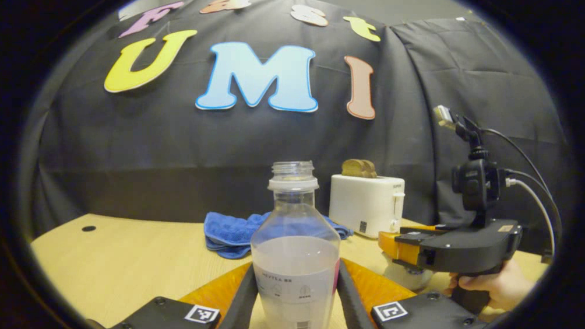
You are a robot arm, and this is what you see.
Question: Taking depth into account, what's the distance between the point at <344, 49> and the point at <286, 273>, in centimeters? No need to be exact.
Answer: 82

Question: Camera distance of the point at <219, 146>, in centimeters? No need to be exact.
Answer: 47

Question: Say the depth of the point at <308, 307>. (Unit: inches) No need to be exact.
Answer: 4

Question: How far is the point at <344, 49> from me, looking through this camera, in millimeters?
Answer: 596

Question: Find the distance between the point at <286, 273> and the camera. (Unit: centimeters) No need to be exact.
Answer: 9

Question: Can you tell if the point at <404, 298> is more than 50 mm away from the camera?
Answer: Yep.

